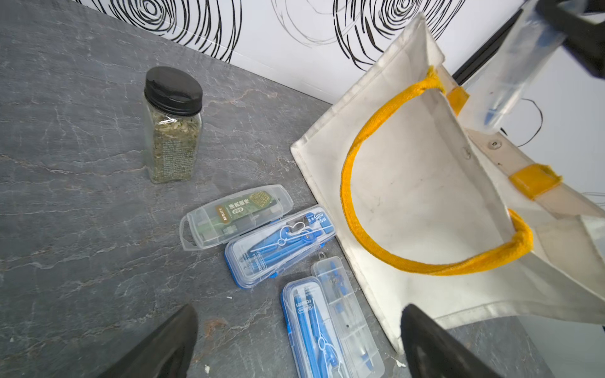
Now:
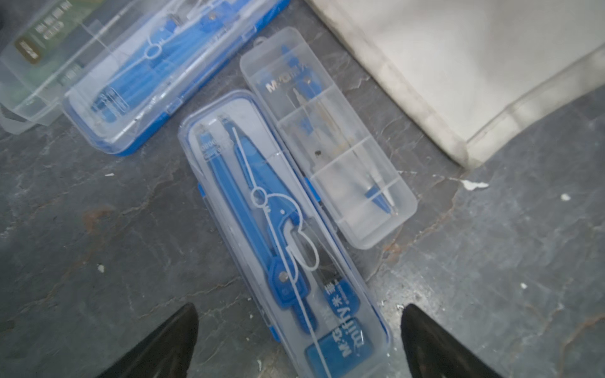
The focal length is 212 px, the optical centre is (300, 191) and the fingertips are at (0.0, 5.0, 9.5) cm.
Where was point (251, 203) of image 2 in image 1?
[318, 345]
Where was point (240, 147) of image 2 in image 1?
[315, 310]
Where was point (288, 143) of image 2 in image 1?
[332, 315]
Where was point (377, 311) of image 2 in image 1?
out of view
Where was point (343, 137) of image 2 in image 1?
[355, 321]
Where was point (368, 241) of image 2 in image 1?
out of view
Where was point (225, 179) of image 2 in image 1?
[306, 327]
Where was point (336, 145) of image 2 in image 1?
[351, 324]
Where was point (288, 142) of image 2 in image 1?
[332, 315]
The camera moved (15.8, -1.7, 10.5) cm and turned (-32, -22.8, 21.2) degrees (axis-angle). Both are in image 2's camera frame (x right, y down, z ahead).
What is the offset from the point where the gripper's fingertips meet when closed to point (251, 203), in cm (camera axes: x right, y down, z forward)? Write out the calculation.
Match in image 1: (318, 345)
Lens distortion: small
Without the rotation = (318, 345) rotated by (32, 22.8, -21.2) degrees = (431, 187)
Disparity in x = 431 - 251 = 180 px
Pixels from centre = 431 - 300 = 131 px
Depth = (focal length * move right - pixels from centre * move ahead) / disparity = (212 * 15.8 - 131 * 10.5) / 180 = (3349.6 - 1375.5) / 180 = 1974.1 / 180 = 11.0 cm
Right of the camera = (x - centre x) * depth / focal length = (251 - 300) * 11.0 / 212 = -2.5 cm
Down from the camera = (y - centre y) * depth / focal length = (203 - 191) * 11.0 / 212 = 0.6 cm
From the fingertips = (right, down, depth) - fingertips = (-2.5, 0.6, 11.0) - (0.0, 5.0, 9.5) = (-2.5, -4.4, 1.5) cm
Would closing now pinch that exact spot? no
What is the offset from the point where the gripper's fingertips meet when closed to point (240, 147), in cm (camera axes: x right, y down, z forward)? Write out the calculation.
Match in image 1: (315, 310)
Lens distortion: small
Without the rotation = (315, 310) rotated by (32, 22.8, -21.2) degrees = (422, 159)
Disparity in x = 422 - 240 = 182 px
Pixels from centre = 422 - 300 = 122 px
Depth = (focal length * move right - pixels from centre * move ahead) / disparity = (212 * 15.8 - 122 * 10.5) / 182 = (3349.6 - 1281) / 182 = 2068.6 / 182 = 11.4 cm
Right of the camera ≈ -3.3 cm
Down from the camera ≈ -2.2 cm
From the fingertips = (right, down, depth) - fingertips = (-3.3, -2.2, 11.4) - (0.0, 5.0, 9.5) = (-3.3, -7.2, 1.9) cm
Would closing now pinch that exact spot? no
